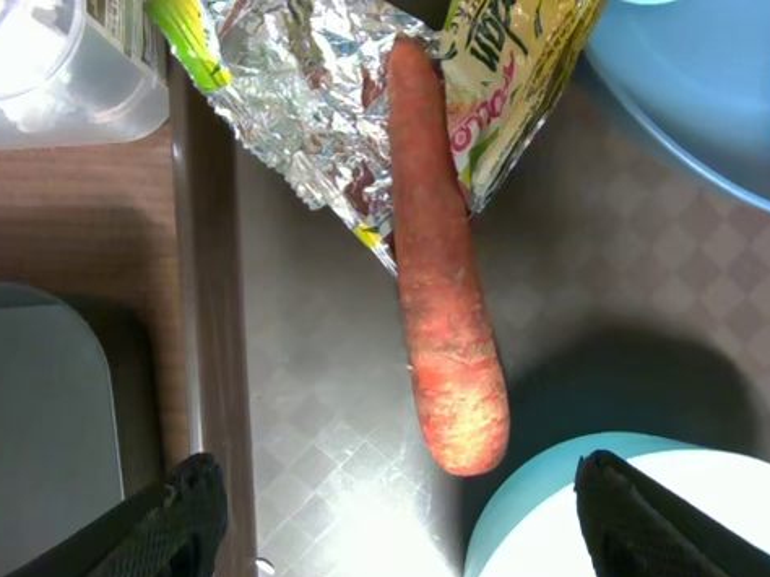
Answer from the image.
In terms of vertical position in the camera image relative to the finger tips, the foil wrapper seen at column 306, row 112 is further up.
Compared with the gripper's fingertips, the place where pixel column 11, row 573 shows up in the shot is lower.
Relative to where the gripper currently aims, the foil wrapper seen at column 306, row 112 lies 2.7 cm left and 5.1 cm up.
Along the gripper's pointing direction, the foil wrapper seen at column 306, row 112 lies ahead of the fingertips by 9.6 cm.
